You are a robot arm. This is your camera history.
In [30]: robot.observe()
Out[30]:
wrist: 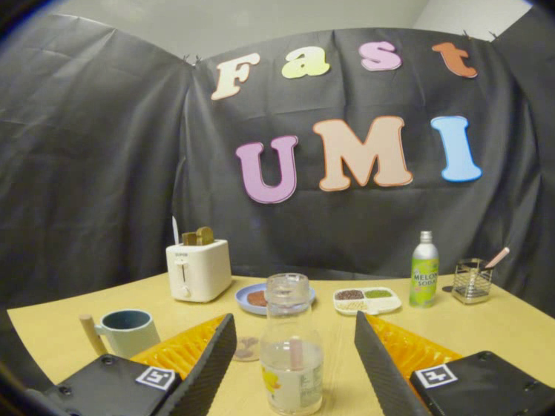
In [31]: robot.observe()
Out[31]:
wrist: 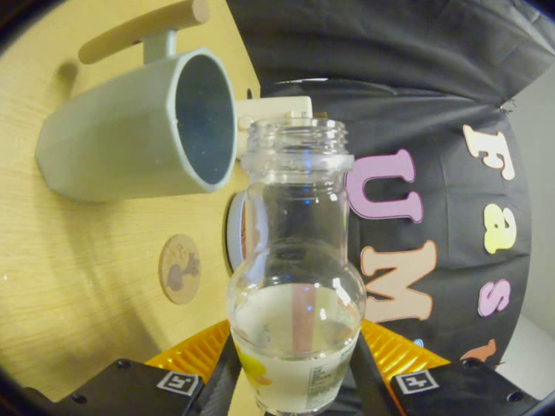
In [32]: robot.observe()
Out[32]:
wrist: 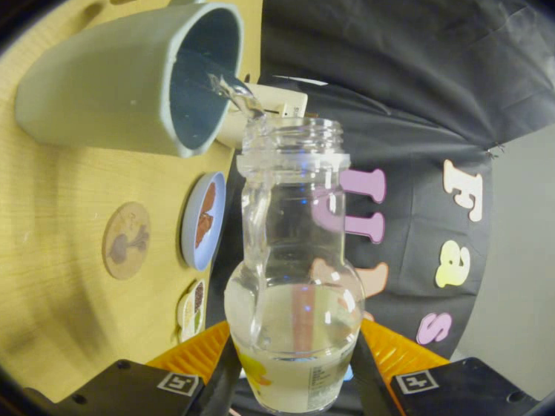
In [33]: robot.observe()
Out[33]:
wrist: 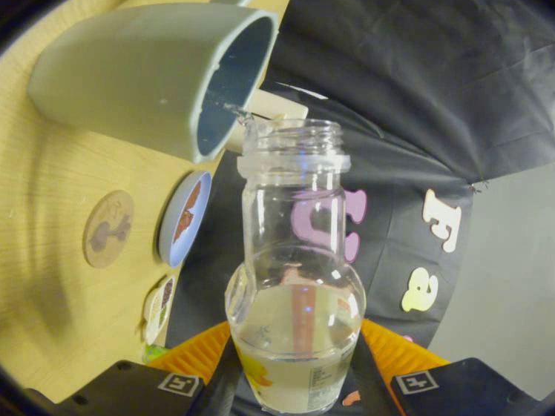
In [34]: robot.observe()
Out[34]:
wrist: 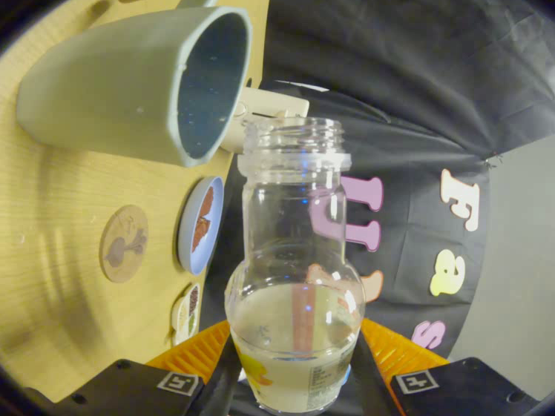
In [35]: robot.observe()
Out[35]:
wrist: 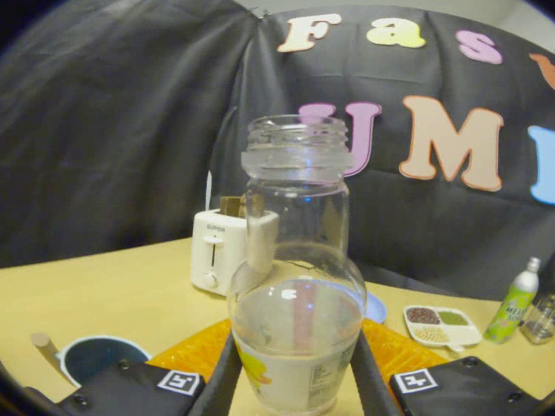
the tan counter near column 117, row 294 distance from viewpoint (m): 0.374
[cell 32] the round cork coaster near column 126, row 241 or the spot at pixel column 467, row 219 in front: round cork coaster near column 126, row 241
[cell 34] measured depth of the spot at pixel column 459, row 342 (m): 1.042
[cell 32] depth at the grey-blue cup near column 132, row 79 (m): 0.063
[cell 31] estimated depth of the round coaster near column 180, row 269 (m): 0.302
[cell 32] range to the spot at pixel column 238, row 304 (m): 0.095
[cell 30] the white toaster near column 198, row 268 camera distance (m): 0.593
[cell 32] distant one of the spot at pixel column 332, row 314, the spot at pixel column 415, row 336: spot at pixel column 415, row 336
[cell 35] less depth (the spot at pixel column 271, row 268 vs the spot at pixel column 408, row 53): spot at pixel column 271, row 268
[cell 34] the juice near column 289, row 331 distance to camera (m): 0.084
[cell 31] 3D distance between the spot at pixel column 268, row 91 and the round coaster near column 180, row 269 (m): 0.963
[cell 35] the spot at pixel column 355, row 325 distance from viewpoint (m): 0.090
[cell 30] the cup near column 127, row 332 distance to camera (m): 0.230
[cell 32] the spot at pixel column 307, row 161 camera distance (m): 0.083
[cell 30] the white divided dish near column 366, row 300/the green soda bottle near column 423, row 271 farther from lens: white divided dish
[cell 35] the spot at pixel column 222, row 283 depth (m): 0.434
